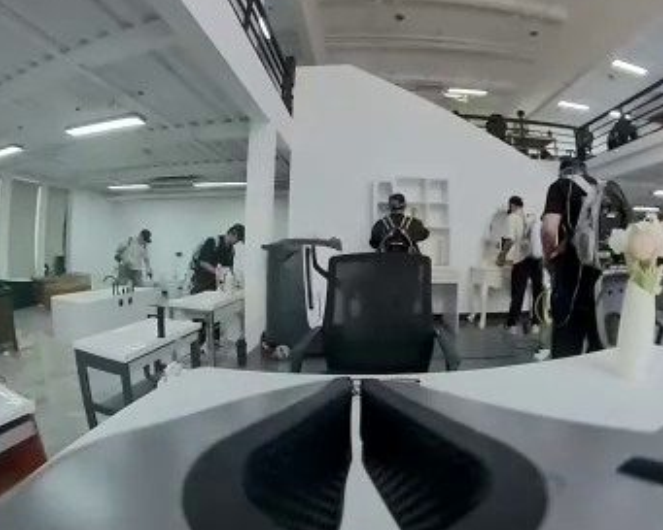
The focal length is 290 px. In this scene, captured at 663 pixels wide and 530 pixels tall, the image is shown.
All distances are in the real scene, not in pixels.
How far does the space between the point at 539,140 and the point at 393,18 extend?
4.436 meters

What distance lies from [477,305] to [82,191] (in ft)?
27.942

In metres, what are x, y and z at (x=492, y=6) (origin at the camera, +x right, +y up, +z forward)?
(3.425, 5.535, 4.340)

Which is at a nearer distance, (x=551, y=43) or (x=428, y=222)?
(x=428, y=222)

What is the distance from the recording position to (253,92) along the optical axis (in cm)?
247.2

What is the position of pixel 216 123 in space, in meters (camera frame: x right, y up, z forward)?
(-1.608, 1.917, 3.635)

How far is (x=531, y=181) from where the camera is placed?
3.656 m

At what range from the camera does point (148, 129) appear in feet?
11.949

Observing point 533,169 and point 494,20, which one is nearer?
point 533,169

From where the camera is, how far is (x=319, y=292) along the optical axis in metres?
2.751

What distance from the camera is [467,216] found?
12.211 ft

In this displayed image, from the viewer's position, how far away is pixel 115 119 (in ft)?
8.521

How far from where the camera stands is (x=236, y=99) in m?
2.500

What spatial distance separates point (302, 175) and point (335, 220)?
800 mm

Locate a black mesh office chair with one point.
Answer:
(374, 311)

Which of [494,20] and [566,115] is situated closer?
[494,20]

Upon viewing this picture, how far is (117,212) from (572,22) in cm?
1183.6

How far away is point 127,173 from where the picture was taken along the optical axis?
5.411 m
